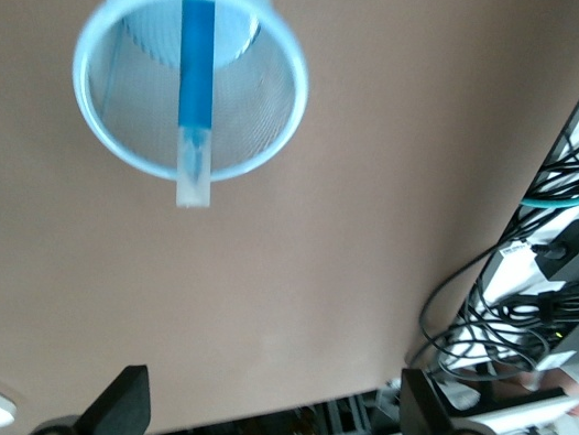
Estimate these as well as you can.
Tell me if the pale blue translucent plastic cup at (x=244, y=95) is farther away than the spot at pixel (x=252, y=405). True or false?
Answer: False.
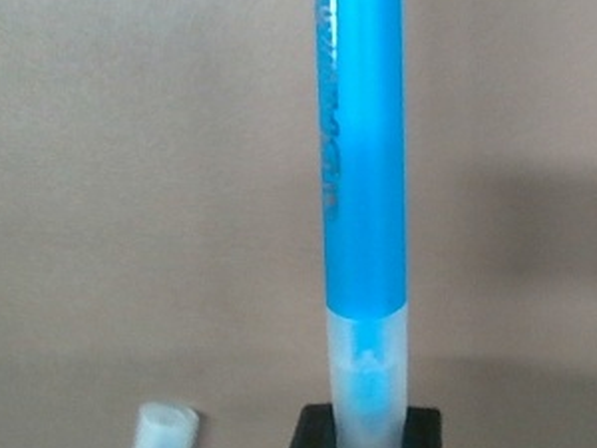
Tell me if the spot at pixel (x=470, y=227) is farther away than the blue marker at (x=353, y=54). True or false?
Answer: True.
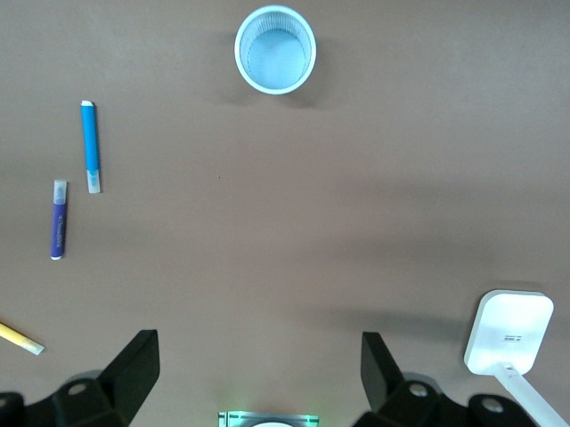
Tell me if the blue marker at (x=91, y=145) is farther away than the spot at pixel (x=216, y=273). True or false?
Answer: False.
